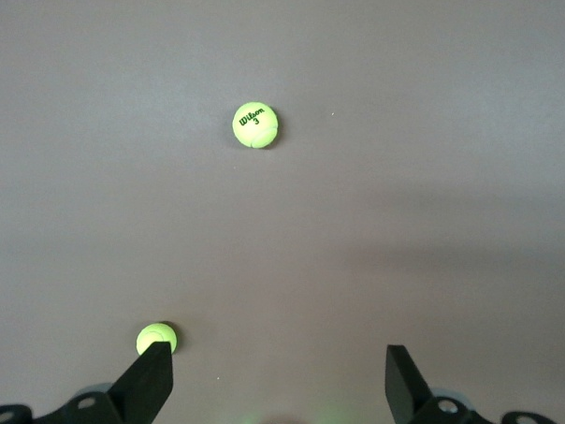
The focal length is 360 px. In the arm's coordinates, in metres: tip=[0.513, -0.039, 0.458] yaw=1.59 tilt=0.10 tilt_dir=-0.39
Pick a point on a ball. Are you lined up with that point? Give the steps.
Ball: pixel (254, 121)
Spot straight below the gripper: (307, 215)
Offset right in the picture ~ -0.073 m
Offset up in the picture ~ 0.149 m
Picture right, in the arm's axes = (cos(yaw), sin(yaw)) = (cos(1.59), sin(1.59)) = (-0.019, 1.000)
Picture up, in the arm's axes = (-sin(yaw), cos(yaw)) = (-1.000, -0.019)
Move = offset right * picture right + offset up * picture up = -0.073 * (-0.019, 1.000) + 0.149 * (-1.000, -0.019) = (-0.148, -0.076) m
New position = tip + move = (0.513, -0.039) + (-0.148, -0.076) = (0.365, -0.115) m
Length of the move = sqrt((-0.148)**2 + (-0.076)**2) = 0.166 m
Lined up (within 0.02 m)? 0.166 >= 0.02, so no
